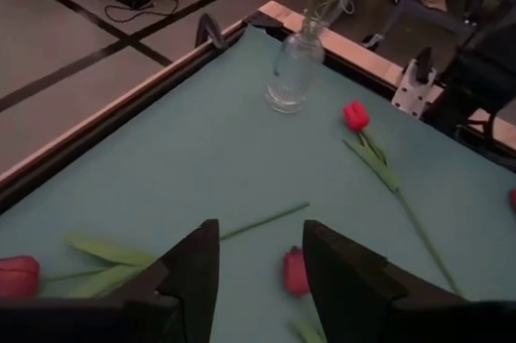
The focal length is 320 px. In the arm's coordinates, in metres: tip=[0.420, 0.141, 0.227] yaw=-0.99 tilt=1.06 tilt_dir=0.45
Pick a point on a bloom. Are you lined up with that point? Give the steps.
Bloom: at (357, 118)
Where the gripper would land if it went straight down: below the picture
Gap right in the picture ≈ 0.215 m
Gap up in the picture ≈ 0.326 m
Picture right, in the arm's axes = (cos(yaw), sin(yaw)) = (cos(-0.99), sin(-0.99)) = (0.549, -0.836)
Picture up, in the arm's axes = (-sin(yaw), cos(yaw)) = (0.836, 0.549)
Move = gap right * picture right + gap up * picture up = 0.215 * (0.549, -0.836) + 0.326 * (0.836, 0.549) = (0.391, -0.001) m
Goal = tip + move = (0.420, 0.141) + (0.391, -0.001) = (0.811, 0.140) m
Distance to move = sqrt(0.391^2 + (-0.001)^2) = 0.391 m
Lined up (within 0.02 m)? 0.391 >= 0.02, so no
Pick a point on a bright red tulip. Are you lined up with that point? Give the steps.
Bright red tulip: at (5, 279)
Where the gripper would land if it went straight down: below the picture
Gap right in the picture ≈ -0.158 m
Gap up in the picture ≈ 0.049 m
Picture right, in the arm's axes = (cos(yaw), sin(yaw)) = (cos(-0.99), sin(-0.99)) = (0.549, -0.836)
Picture up, in the arm's axes = (-sin(yaw), cos(yaw)) = (0.836, 0.549)
Move = gap right * picture right + gap up * picture up = -0.158 * (0.549, -0.836) + 0.049 * (0.836, 0.549) = (-0.046, 0.159) m
Goal = tip + move = (0.420, 0.141) + (-0.046, 0.159) = (0.374, 0.300) m
Distance to move = sqrt((-0.046)^2 + 0.159^2) = 0.166 m
Lined up (within 0.02 m)? 0.166 >= 0.02, so no
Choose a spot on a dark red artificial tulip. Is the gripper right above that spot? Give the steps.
Dark red artificial tulip: at (296, 281)
Where the gripper would land if it went straight down: below the picture
Gap right in the picture ≈ 0.092 m
Gap up in the picture ≈ 0.071 m
Picture right, in the arm's axes = (cos(yaw), sin(yaw)) = (cos(-0.99), sin(-0.99)) = (0.549, -0.836)
Picture up, in the arm's axes = (-sin(yaw), cos(yaw)) = (0.836, 0.549)
Move = gap right * picture right + gap up * picture up = 0.092 * (0.549, -0.836) + 0.071 * (0.836, 0.549) = (0.110, -0.038) m
Goal = tip + move = (0.420, 0.141) + (0.110, -0.038) = (0.530, 0.103) m
Distance to move = sqrt(0.110^2 + (-0.038)^2) = 0.116 m
Lined up (within 0.02 m)? 0.116 >= 0.02, so no
